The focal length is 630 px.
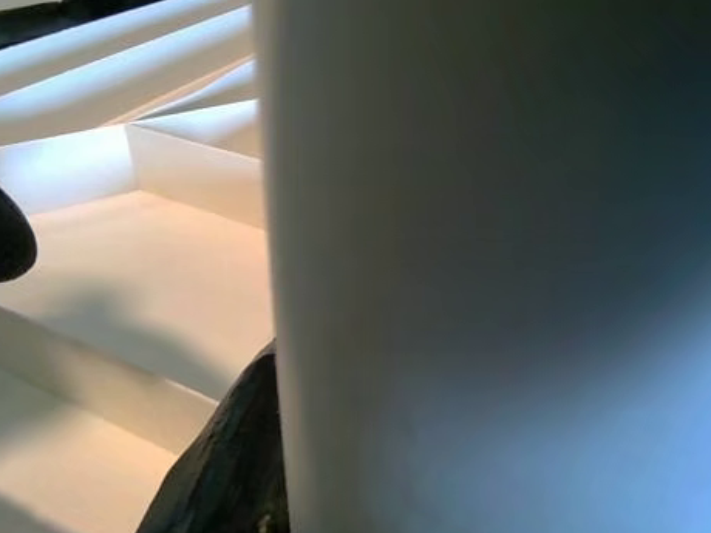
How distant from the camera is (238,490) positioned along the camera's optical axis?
63 millimetres

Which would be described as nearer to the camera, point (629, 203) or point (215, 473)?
point (629, 203)

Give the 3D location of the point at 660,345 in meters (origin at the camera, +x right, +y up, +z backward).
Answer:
(0.024, -0.006, -0.047)

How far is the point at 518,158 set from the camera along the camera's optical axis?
0.044m

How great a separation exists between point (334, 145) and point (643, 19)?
0.023 meters

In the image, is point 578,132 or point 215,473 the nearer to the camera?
point 578,132

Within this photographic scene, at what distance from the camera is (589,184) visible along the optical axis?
4.3cm

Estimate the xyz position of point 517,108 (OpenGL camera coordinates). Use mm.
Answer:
(11, 11, -43)

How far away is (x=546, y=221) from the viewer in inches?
1.76

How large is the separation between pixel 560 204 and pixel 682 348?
1.6 cm

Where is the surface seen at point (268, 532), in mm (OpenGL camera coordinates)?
(-8, -26, -61)

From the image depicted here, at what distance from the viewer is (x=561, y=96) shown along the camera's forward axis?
0.042 metres

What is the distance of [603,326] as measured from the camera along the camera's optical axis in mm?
47

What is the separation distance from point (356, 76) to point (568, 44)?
15mm

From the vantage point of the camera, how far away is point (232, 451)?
66mm

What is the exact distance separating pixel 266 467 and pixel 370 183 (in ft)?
0.111

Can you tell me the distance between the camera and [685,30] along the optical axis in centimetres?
3.9

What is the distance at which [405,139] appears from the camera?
0.150 ft
